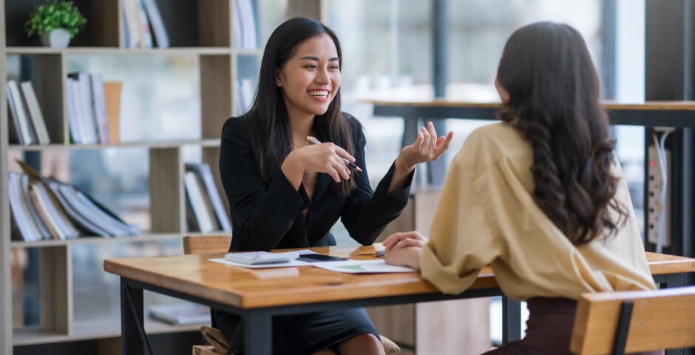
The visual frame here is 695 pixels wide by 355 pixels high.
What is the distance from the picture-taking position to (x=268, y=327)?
3.27 m

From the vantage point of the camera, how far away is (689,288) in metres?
3.30

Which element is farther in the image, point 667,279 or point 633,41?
point 633,41

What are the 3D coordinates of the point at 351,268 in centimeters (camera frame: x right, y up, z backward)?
(1, -20, -379)

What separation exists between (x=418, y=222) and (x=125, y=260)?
3.48 m

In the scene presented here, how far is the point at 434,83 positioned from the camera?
31.6 ft

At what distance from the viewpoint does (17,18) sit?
6497 millimetres

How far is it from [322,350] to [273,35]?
3.16 ft

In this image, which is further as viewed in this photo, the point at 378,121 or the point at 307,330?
the point at 378,121

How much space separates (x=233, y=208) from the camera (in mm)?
4675

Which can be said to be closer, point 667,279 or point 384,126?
point 667,279

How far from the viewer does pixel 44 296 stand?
6678mm

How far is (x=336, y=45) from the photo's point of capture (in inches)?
193

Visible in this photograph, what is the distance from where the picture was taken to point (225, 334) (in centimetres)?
448

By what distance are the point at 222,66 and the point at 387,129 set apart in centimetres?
287

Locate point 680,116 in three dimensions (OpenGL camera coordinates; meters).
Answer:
(0.98, 0.18, -5.11)

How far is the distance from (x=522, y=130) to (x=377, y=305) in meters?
0.45

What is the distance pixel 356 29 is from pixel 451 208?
6.30 metres

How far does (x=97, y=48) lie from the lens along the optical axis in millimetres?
6371

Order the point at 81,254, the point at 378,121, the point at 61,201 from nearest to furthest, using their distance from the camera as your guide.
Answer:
the point at 61,201, the point at 81,254, the point at 378,121

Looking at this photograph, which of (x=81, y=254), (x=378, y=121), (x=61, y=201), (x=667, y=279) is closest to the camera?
(x=667, y=279)

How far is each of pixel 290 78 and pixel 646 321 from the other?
1822 mm

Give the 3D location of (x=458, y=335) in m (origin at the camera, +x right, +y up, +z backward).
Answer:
(0.49, -0.70, -7.63)
